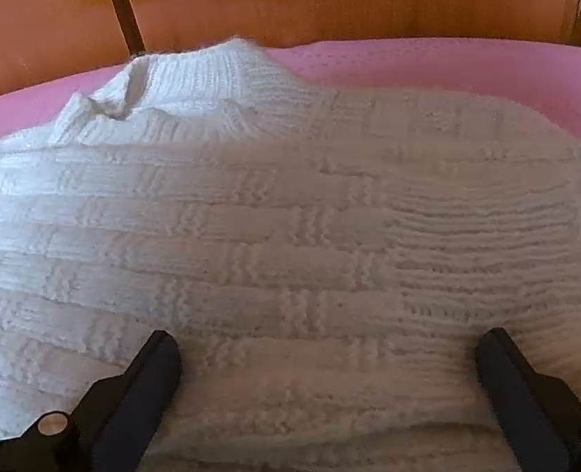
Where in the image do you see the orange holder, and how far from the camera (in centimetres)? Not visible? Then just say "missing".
missing

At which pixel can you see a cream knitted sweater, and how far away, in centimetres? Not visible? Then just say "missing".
(299, 248), 13cm

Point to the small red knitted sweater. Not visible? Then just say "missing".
missing

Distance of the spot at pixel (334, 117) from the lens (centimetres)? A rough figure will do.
18cm

